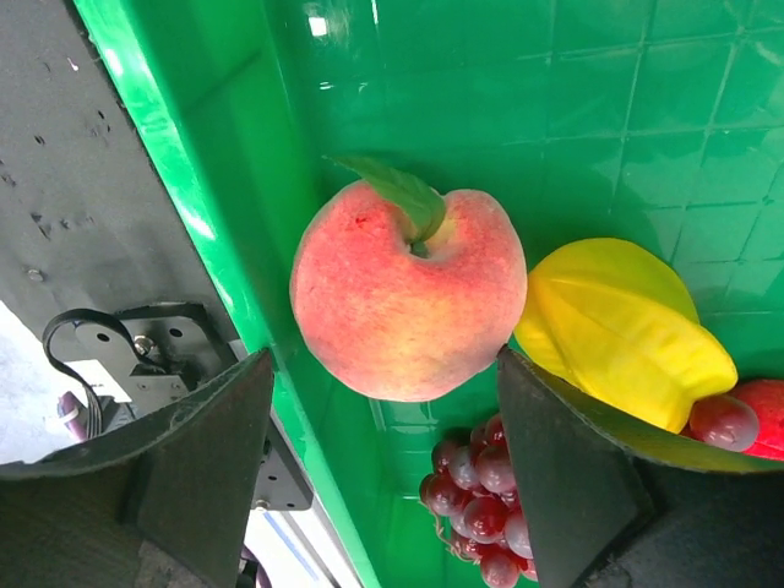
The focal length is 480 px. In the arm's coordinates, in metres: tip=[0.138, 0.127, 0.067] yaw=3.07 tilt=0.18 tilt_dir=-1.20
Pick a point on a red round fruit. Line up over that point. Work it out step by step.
Red round fruit: at (499, 570)
Spot straight below the gripper: (383, 361)
Error right in the image ≈ 0.058 m
Error up in the image ≈ -0.147 m
Image right, in the arm's axes = (cos(yaw), sin(yaw)) = (cos(3.07), sin(3.07)) = (-0.997, 0.072)
Image up, in the arm's axes = (-sin(yaw), cos(yaw)) = (-0.072, -0.997)
Move = error right · image right + error up · image up = 0.058 · (-0.997, 0.072) + (-0.147) · (-0.072, -0.997) = (-0.047, 0.151) m
New position = tip + move = (0.138, 0.127) + (-0.047, 0.151) = (0.091, 0.278) m
Length of the move = √((-0.047)² + 0.151²) = 0.158 m
Lined up already (within 0.02 m)? 0.158 ≥ 0.02, so no
